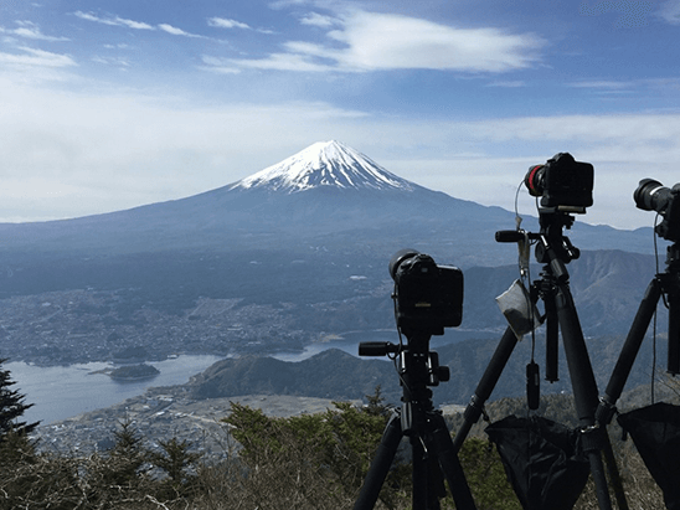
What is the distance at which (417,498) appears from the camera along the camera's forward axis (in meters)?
2.34

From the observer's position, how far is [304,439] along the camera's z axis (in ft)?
26.8

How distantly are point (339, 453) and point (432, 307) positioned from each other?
7.00m

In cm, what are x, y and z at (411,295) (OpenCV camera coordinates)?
(25, 14, 221)

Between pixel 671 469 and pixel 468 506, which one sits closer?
pixel 468 506

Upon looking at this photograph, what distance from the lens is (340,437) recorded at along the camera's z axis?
8887 millimetres

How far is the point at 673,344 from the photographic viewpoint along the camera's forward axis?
9.63 feet

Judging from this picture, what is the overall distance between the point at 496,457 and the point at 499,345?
5650 millimetres

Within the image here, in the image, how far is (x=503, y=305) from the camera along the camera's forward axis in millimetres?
2783

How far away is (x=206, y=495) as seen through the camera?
219 inches

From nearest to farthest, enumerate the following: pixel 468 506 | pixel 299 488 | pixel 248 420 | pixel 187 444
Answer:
pixel 468 506 → pixel 299 488 → pixel 248 420 → pixel 187 444

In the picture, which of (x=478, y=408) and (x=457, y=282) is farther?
(x=478, y=408)

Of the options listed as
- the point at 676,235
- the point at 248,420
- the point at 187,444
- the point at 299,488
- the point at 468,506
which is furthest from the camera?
the point at 187,444

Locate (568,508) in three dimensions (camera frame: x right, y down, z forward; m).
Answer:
(1.04, 1.15, 2.84)

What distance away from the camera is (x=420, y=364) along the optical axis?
231cm

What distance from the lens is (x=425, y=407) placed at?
90.7 inches

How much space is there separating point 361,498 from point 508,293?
1.11 meters

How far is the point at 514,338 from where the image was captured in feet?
9.39

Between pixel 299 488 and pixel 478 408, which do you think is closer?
pixel 478 408

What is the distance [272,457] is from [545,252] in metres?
4.36

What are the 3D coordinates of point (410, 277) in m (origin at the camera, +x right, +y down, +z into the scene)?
(0.25, 0.08, 2.20)

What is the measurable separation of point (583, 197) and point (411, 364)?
4.10ft

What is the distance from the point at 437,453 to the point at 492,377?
2.62 ft
